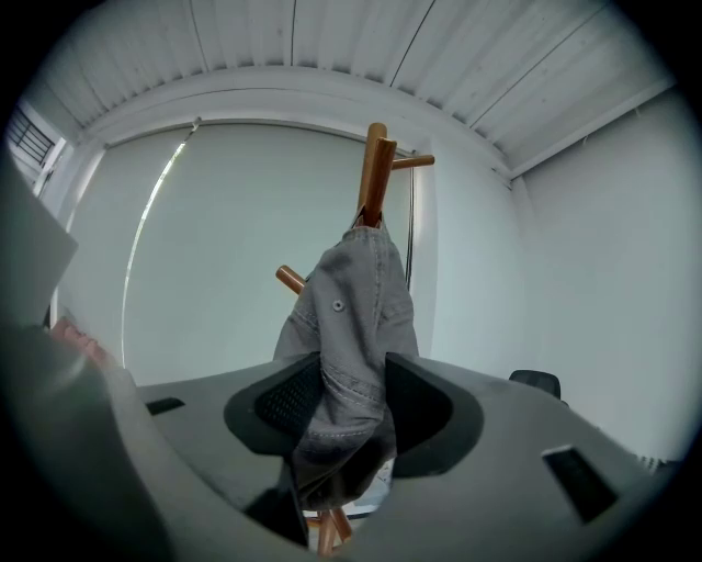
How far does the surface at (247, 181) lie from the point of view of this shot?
The depth is 34 in.

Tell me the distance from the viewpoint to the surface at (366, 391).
The depth is 4 in.

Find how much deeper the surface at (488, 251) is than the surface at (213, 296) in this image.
My estimate is 6 in.

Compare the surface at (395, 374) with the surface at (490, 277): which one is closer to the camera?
Going with the surface at (395, 374).

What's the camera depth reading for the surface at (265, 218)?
The surface at (265, 218) sits about 34 in away.

